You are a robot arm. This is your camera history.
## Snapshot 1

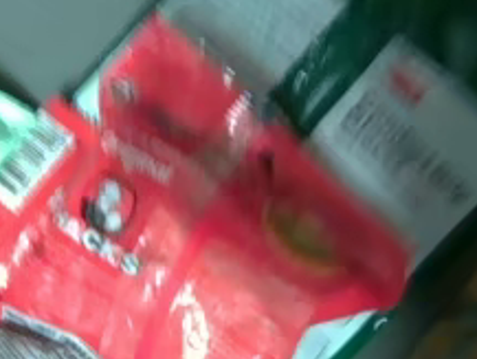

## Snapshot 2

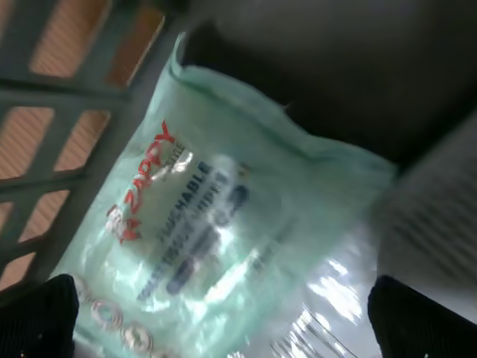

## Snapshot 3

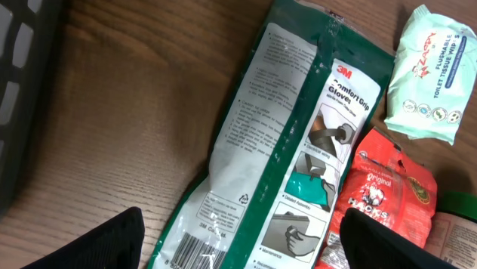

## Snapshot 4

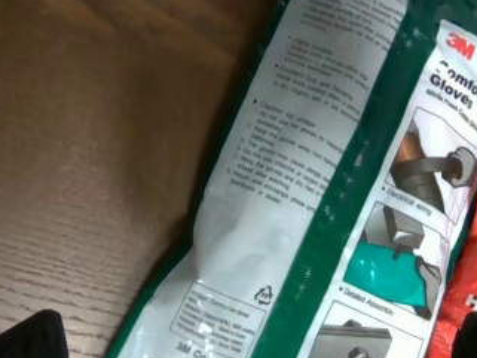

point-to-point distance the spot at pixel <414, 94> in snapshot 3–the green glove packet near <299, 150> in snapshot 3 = 137 mm
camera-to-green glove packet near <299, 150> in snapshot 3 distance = 205 mm
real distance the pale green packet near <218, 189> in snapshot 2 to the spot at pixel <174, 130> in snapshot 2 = 23 mm
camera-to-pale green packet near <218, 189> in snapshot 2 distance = 101 mm
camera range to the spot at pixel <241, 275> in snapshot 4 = 191 mm
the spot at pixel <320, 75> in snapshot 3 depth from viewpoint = 212 mm
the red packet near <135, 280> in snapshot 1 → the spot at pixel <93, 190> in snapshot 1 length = 33 mm
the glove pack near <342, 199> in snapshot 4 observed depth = 200 mm
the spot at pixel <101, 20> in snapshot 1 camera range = 251 mm
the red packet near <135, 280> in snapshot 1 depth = 230 mm
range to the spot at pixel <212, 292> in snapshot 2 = 111 mm
